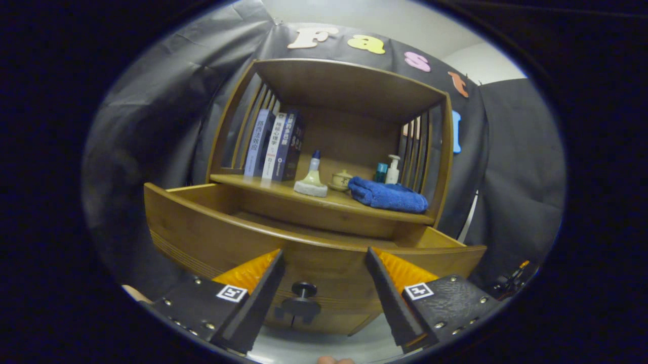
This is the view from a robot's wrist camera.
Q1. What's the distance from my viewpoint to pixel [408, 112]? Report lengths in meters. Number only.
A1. 0.497

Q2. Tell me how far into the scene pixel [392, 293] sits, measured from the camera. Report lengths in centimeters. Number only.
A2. 7.1

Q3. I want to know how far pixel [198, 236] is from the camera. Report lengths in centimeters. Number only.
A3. 14.3

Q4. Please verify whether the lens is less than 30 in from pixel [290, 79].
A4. yes

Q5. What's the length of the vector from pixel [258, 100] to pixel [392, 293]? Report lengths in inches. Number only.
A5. 24.6

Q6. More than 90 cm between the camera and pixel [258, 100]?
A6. no

